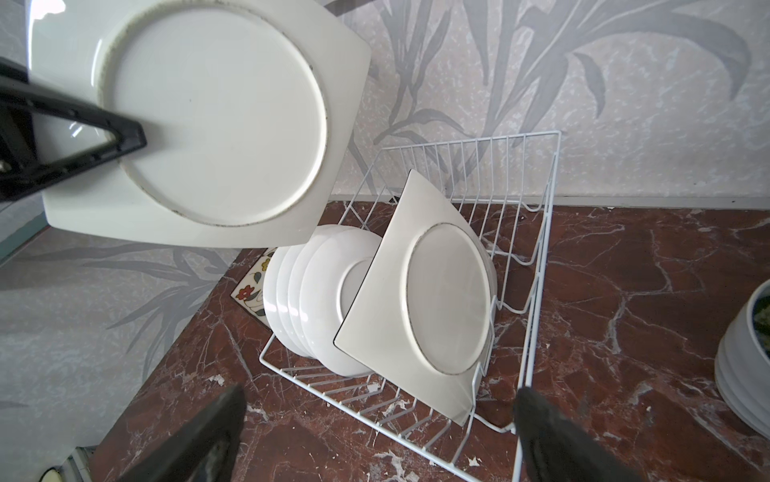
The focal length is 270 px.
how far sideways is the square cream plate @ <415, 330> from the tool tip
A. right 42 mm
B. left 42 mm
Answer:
A
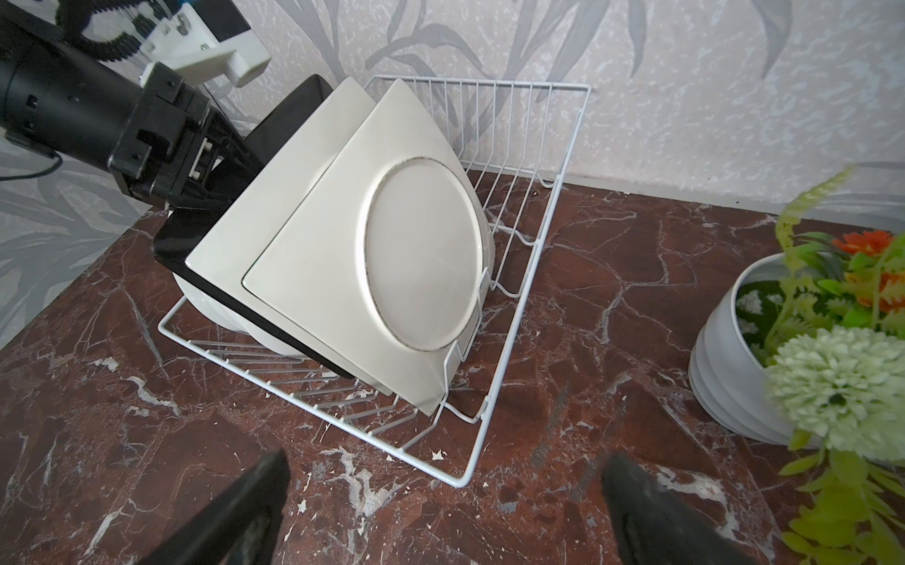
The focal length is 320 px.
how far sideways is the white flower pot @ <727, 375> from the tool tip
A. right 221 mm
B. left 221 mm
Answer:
A
